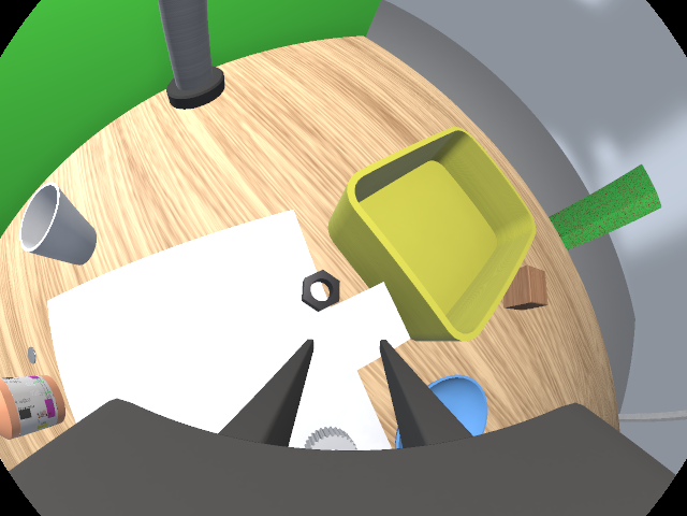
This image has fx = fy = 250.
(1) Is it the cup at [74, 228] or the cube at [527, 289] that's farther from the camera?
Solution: the cube
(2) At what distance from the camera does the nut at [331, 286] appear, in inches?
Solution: 9 in
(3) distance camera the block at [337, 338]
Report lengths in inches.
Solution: 7 in
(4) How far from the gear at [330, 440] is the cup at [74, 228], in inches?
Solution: 12 in
